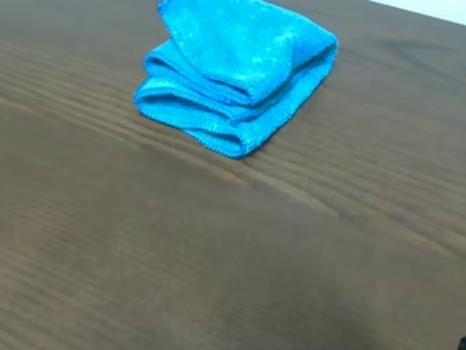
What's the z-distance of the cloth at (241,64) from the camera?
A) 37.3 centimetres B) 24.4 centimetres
A

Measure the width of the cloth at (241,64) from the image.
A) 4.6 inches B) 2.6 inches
A

